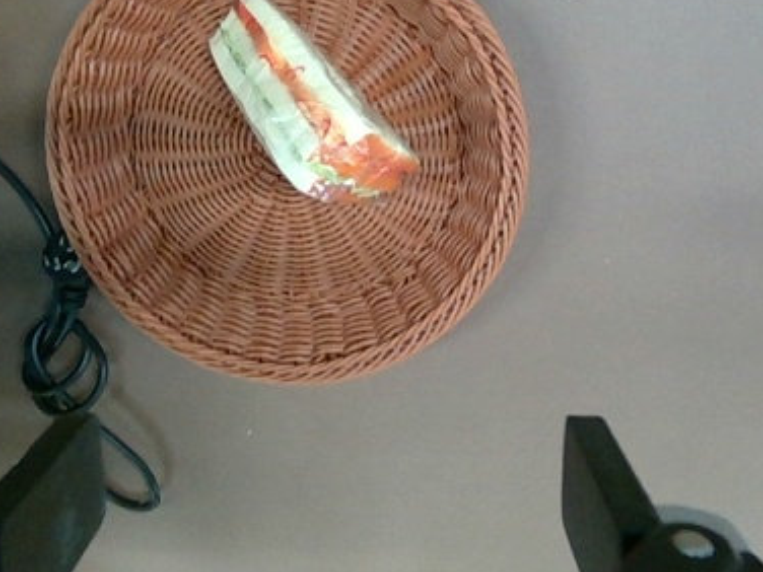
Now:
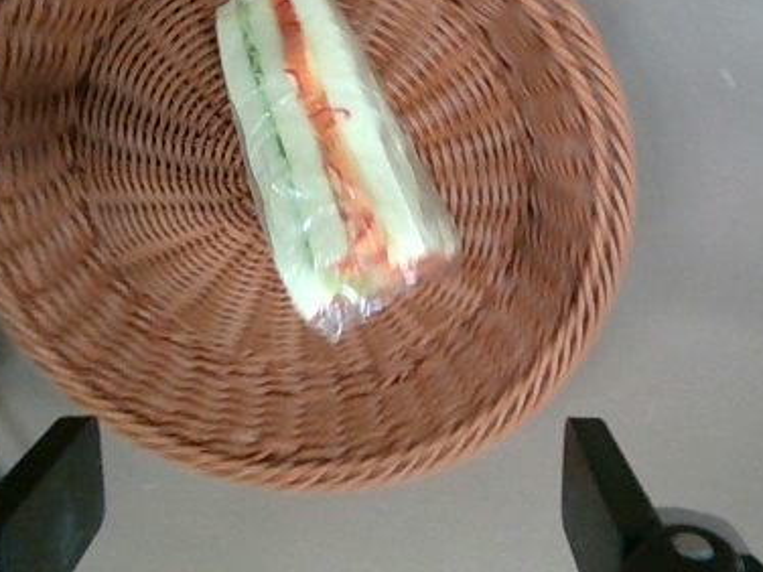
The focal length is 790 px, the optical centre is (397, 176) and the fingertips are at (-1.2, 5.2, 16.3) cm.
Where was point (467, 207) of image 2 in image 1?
[417, 135]
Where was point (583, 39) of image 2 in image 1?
out of view
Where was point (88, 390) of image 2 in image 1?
[184, 339]
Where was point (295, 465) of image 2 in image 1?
[346, 356]
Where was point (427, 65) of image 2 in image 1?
[359, 41]
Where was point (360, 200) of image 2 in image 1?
[321, 113]
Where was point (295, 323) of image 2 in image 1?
[321, 259]
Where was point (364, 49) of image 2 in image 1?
[312, 39]
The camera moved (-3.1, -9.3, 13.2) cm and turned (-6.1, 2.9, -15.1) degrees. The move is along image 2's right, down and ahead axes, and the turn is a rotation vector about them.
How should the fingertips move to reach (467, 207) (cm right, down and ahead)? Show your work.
Match in image 1: (417, 135)
Lens distortion: small
Without the rotation = (417, 135) rotated by (6.1, -2.9, 15.1) degrees = (399, 52)
Disparity in y = 52 − 207 = -155 px
Pixels from centre = 52 − 176 = -124 px
Depth = (focal length × move down − pixels from centre × move ahead) / disparity = (790 × (-9.3) − (-124) × 13.2) / (-155) = (-7347 − (-1636.8)) / (-155) = -5710.2 / (-155) = 36.8 cm
Right of the camera = (x − centre x) × depth / focal length = (467 − 397) × 36.8 / 790 = 3.3 cm
Down from the camera = (y − centre y) × depth / focal length = (207 − 176) × 36.8 / 790 = 1.4 cm
Offset = (right, down, depth) − fingertips = (3.3, 1.4, 36.8) − (-1.2, 5.2, 16.3) = (4.5, -3.8, 20.5) cm
Would closing now pinch that exact spot? no
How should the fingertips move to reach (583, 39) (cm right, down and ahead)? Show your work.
Match in image 1: out of view, so can't triangulate
Estimated depth ≈ 29.7 cm
Right of the camera = (x − centre x) × depth / focal length = (583 − 397) × 29.7 / 790 = 7.0 cm
Down from the camera = (y − centre y) × depth / focal length = (39 − 176) × 29.7 / 790 = -5.2 cm
Offset = (right, down, depth) − fingertips = (7.0, -5.2, 29.7) − (-1.2, 5.2, 16.3) = (8.2, -10.4, 13.4) cm
Would closing now pinch that exact spot? no
